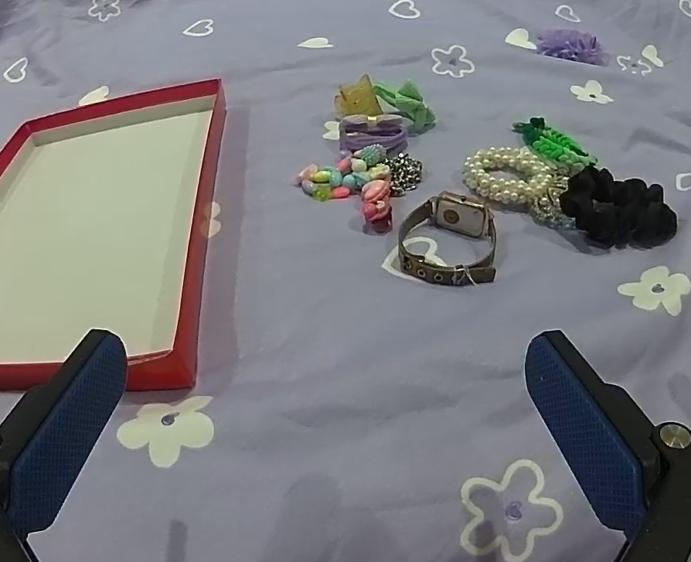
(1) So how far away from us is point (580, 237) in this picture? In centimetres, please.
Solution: 27.3 centimetres.
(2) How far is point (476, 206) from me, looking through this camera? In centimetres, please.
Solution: Estimated at 27.3 centimetres.
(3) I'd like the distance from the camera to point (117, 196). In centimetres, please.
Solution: Point (117, 196) sits about 32.0 centimetres away.
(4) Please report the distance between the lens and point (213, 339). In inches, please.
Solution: 9.1 inches.
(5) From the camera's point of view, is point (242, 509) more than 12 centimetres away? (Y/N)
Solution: Y
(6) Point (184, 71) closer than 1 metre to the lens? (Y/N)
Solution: Y
